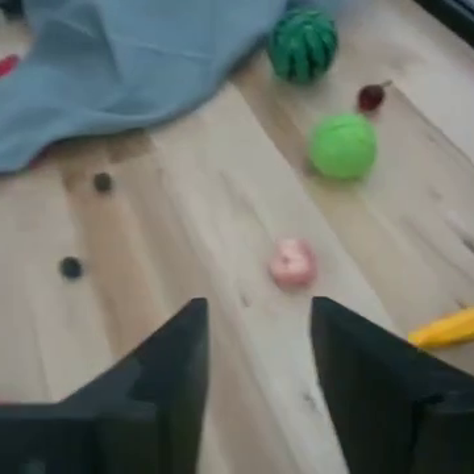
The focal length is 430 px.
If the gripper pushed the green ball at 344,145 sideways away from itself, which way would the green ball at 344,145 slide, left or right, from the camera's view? right
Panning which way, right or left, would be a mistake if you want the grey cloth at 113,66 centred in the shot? right
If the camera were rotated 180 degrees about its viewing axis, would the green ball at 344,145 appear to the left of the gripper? yes
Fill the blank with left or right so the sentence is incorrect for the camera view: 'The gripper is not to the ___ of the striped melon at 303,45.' left
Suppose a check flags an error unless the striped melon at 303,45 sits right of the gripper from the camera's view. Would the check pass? yes
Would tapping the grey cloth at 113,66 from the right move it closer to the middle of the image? no
